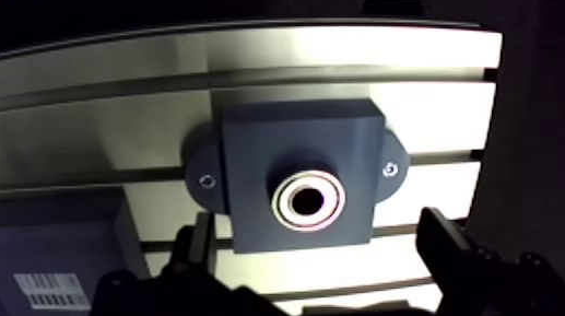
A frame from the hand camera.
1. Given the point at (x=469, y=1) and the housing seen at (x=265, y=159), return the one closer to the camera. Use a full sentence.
Of the point at (x=469, y=1) and the housing seen at (x=265, y=159), the camera is closer to the housing seen at (x=265, y=159).
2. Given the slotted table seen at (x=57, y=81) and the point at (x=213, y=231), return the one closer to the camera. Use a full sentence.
Of the slotted table seen at (x=57, y=81) and the point at (x=213, y=231), the camera is closer to the point at (x=213, y=231).
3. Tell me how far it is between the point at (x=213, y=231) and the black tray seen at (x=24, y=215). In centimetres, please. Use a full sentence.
The vector from the point at (x=213, y=231) to the black tray seen at (x=24, y=215) has a length of 13.0 centimetres.
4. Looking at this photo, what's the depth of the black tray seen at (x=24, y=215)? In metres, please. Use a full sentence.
The distance between the lens and the black tray seen at (x=24, y=215) is 0.201 metres.
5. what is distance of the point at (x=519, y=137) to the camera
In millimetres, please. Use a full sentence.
The camera sees the point at (x=519, y=137) at a depth of 1378 millimetres.
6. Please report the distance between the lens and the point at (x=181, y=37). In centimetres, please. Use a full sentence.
Relative to the camera, the point at (x=181, y=37) sits at a depth of 18.6 centimetres.
